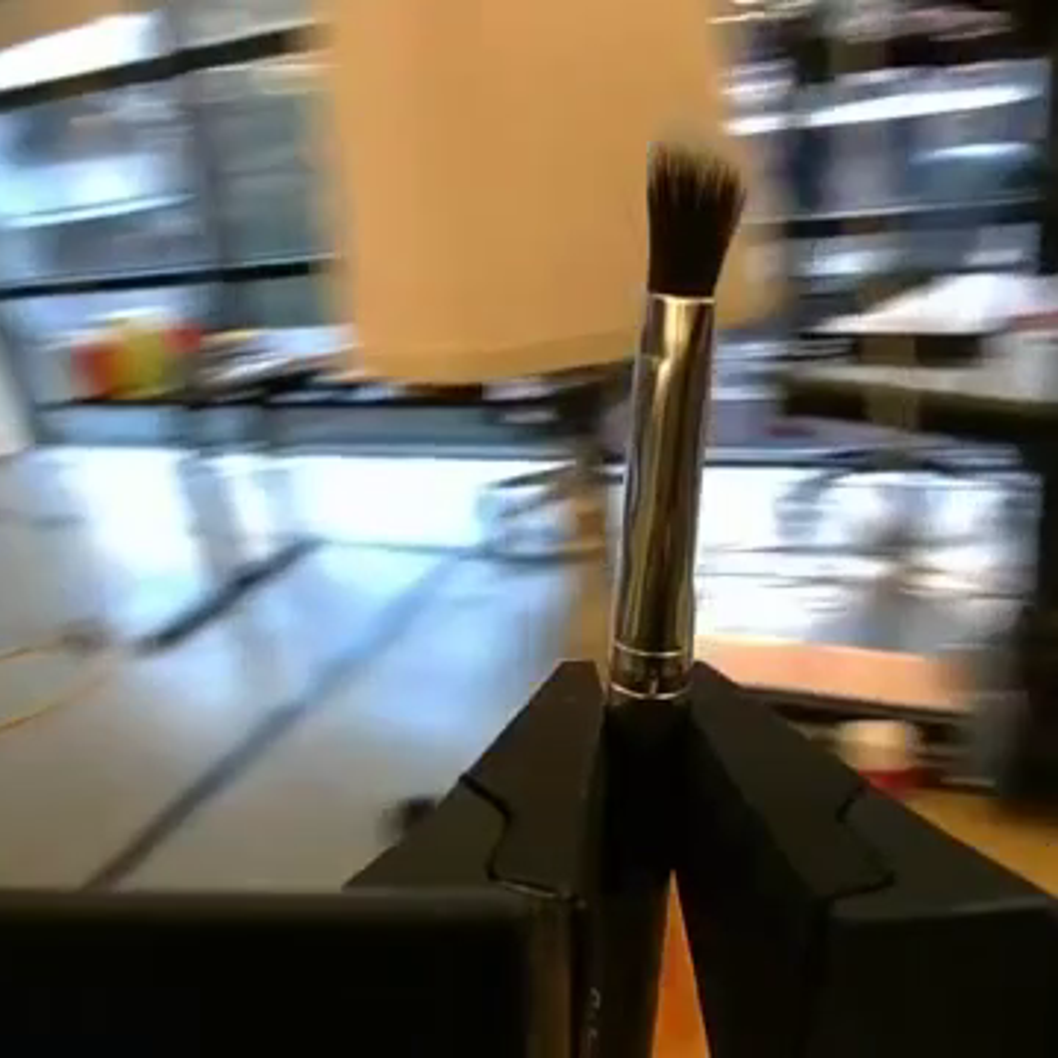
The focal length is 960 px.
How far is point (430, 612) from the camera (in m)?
2.865
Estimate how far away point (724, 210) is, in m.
0.079
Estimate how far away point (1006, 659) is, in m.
0.639
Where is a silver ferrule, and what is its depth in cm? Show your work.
Pixel: (650, 665)
Opposite edges: (648, 697), (674, 298)
Size in the image = √((674 − 648)² + (697 − 298)²) = 400 px
Real size ≈ 3.6 cm
Depth = focal length × real size / size in the image = 960 × 3.6 / 400 = 8.6 cm
